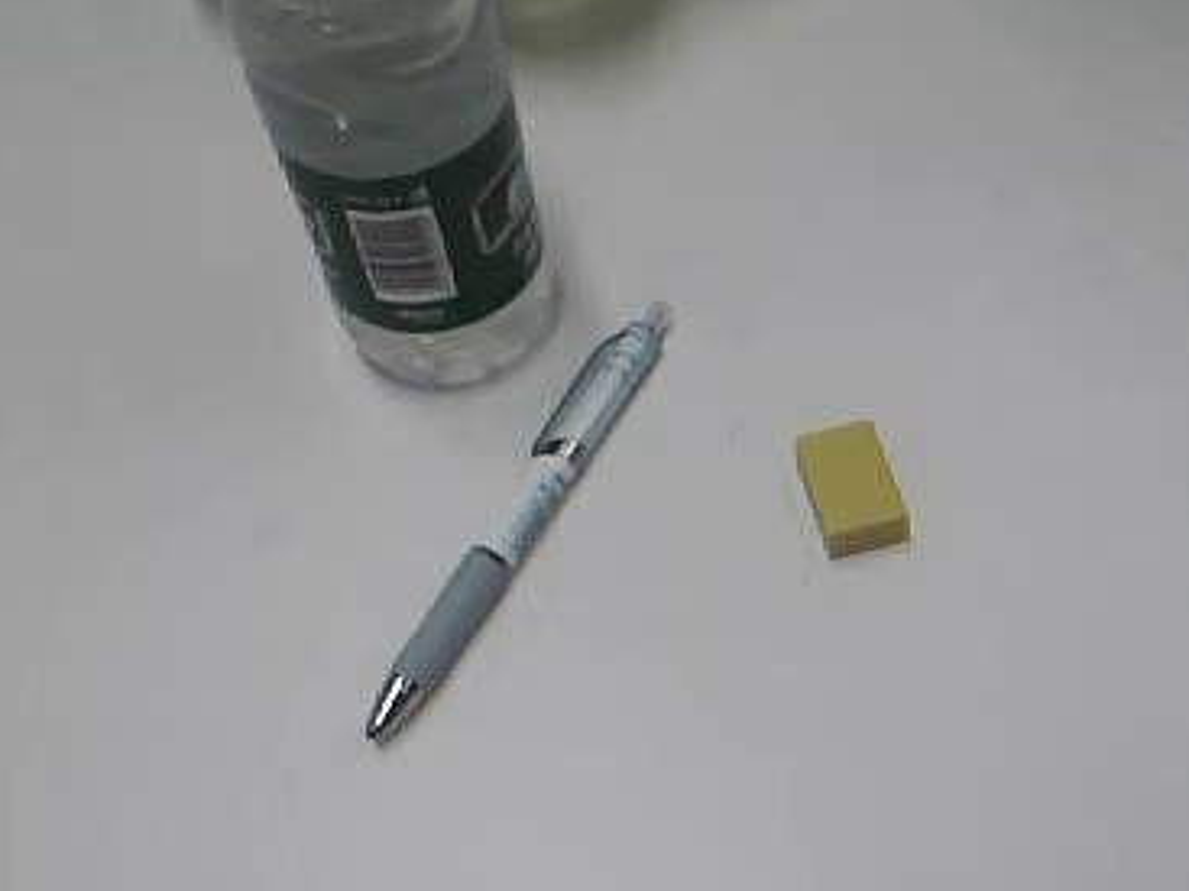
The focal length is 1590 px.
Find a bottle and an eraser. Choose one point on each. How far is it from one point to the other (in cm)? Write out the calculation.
Bottle: pixel (370, 50), depth: about 35.1 cm
Eraser: pixel (860, 513), depth: about 39.7 cm
Offset in the image plane: about 14.6 cm
Depth offset = 39.7 - 35.1 = 4.6 cm
Distance = sqrt(offset in the image plane^2 + depth offset^2) = sqrt(14.6^2 + 4.6^2) = 15.3 cm
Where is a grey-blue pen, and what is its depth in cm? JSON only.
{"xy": [623, 361], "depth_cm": 43.0}
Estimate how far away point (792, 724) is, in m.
0.380
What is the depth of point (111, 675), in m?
0.392
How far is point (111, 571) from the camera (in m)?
0.408
